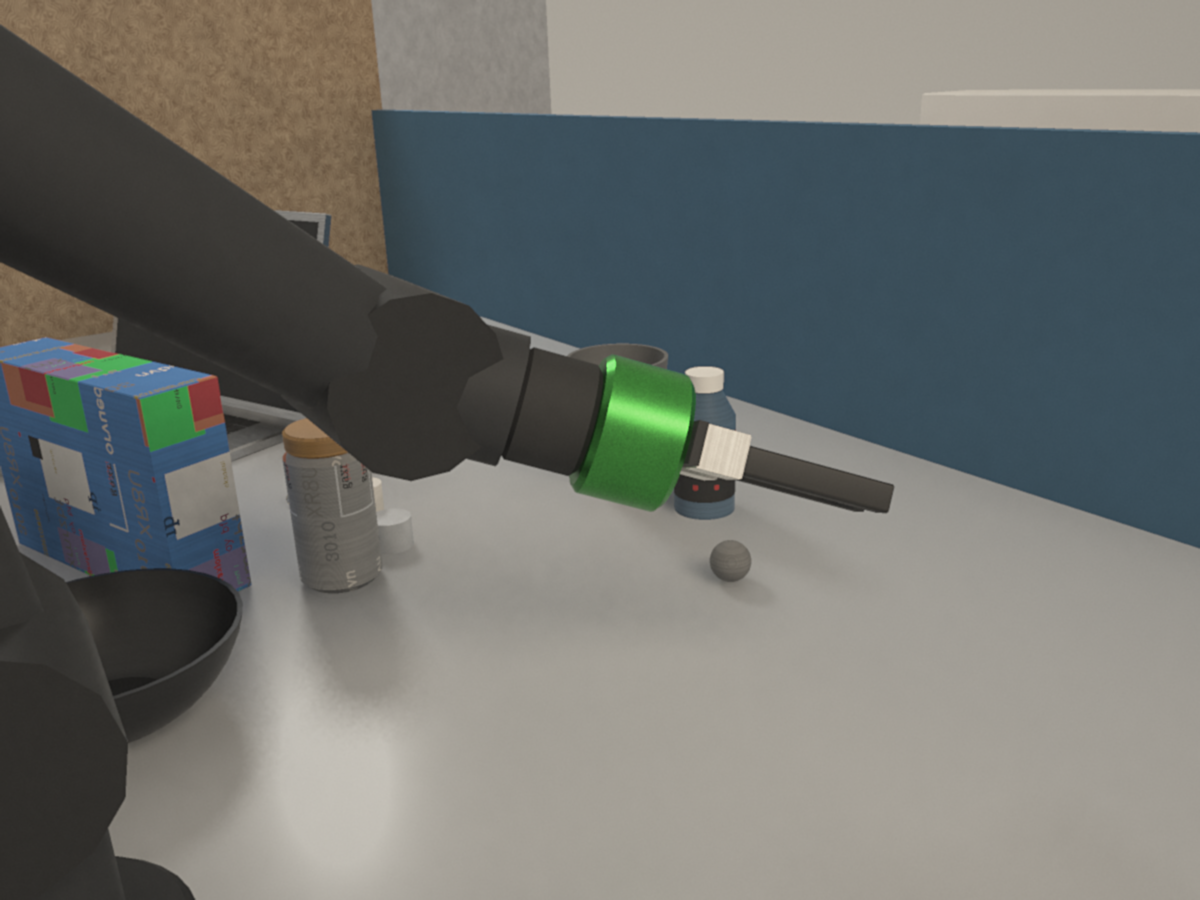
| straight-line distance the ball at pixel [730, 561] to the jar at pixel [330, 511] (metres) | 0.28 |
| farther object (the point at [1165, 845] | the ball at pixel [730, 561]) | ball at pixel [730, 561] |
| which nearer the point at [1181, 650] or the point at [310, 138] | point at [1181, 650] |
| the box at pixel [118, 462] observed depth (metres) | 0.72 |
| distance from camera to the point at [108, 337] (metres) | 1.54 |
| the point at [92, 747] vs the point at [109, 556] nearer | point at [92, 747] |
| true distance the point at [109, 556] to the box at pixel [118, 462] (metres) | 0.09 |
